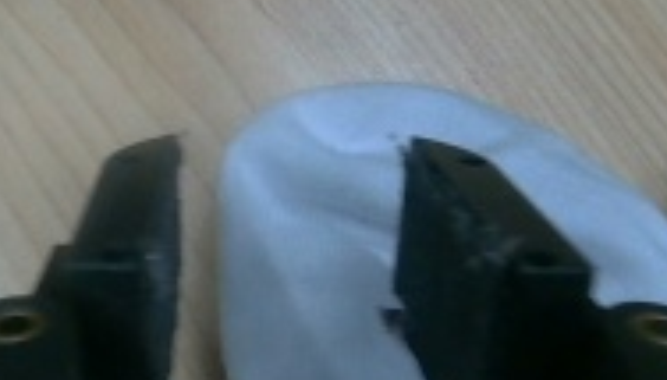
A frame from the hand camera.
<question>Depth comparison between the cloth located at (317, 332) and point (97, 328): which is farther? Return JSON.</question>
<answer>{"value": "cloth located at (317, 332)"}</answer>
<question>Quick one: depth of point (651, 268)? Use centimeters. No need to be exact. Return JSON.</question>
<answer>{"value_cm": 11}</answer>
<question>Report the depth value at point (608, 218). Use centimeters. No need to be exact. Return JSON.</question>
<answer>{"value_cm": 12}</answer>
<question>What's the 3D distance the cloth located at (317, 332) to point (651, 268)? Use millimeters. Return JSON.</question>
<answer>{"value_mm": 48}</answer>
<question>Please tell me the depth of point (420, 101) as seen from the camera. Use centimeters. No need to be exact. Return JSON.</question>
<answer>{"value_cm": 14}</answer>
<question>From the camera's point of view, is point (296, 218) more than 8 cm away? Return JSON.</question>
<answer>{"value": true}</answer>
